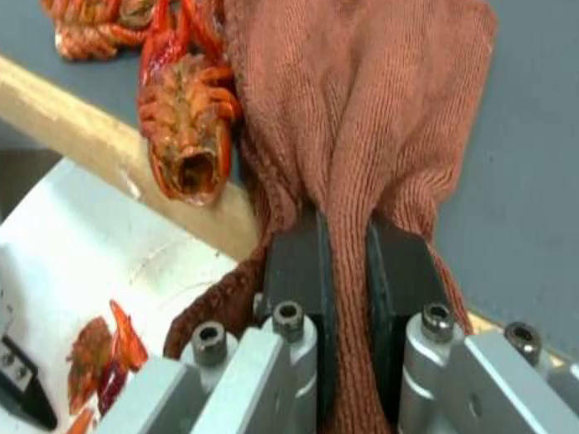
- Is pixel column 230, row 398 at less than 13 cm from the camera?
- yes
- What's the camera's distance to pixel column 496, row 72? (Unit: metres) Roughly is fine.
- Depth: 0.18 m.
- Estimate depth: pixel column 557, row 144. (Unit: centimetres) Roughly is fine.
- The camera is 15 cm from pixel column 557, row 144.
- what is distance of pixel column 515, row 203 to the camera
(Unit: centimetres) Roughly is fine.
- Depth: 14 cm.
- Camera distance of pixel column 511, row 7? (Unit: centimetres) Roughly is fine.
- Pixel column 511, row 7 sits about 20 cm away.
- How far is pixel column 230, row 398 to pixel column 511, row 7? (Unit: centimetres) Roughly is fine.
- My estimate is 21 cm.
